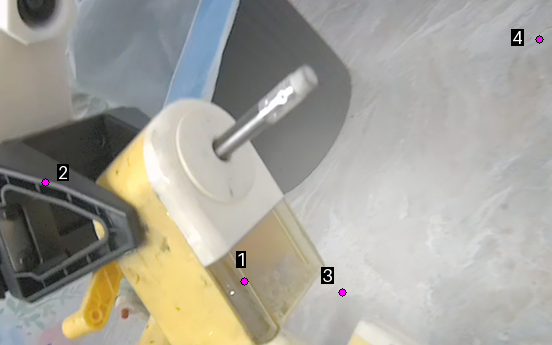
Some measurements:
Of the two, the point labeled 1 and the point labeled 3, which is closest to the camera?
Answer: the point labeled 1
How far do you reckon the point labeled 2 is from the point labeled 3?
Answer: 28.8 centimeters
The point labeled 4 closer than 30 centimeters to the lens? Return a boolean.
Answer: false
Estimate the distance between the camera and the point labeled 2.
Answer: 17.5 centimeters
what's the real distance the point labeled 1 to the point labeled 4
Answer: 32.8 centimeters
